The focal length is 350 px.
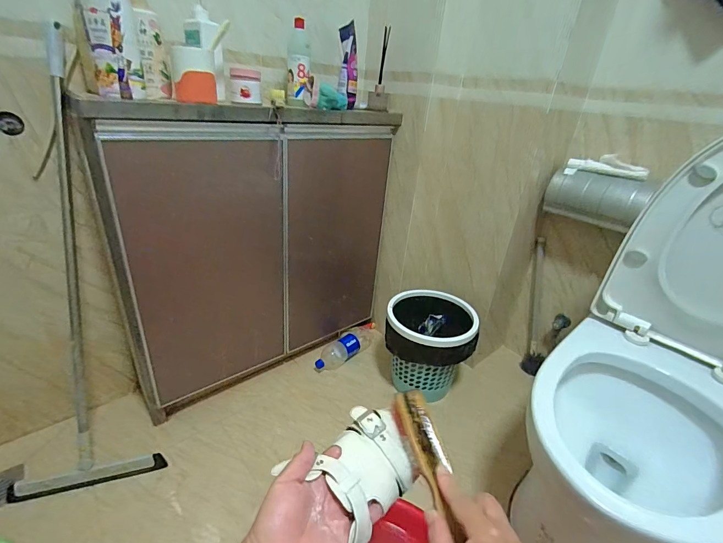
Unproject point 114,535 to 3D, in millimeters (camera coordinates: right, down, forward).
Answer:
(-504, 538, 719)

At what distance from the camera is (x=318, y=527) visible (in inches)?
13.24

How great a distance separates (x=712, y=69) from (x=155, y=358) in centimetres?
143.5

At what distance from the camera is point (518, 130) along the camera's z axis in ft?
3.02

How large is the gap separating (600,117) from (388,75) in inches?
23.24

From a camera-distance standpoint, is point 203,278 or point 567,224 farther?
point 567,224

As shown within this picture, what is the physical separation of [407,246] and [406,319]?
24.0 cm

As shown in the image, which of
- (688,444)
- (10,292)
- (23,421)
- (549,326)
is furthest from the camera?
(549,326)

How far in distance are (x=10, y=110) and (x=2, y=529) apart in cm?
82.9

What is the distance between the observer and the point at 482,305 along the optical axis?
1.13m

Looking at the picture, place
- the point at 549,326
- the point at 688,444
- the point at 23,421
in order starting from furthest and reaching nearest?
the point at 549,326 → the point at 23,421 → the point at 688,444

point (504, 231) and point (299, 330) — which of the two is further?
point (299, 330)

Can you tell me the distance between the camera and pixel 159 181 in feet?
2.47

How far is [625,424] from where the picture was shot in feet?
2.49

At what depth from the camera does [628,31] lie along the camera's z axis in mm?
845

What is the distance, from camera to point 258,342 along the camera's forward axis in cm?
105.1

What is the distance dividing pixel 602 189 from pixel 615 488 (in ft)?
2.27

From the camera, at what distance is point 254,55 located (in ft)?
2.88

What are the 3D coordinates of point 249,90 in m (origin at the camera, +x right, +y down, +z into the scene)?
(-0.248, -0.401, 0.781)

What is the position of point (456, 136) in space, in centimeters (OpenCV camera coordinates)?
(28.2, -40.1, 104.7)

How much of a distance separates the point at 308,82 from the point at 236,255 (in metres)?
0.48

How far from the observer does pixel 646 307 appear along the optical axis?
0.78 meters

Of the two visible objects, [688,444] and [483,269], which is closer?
[688,444]
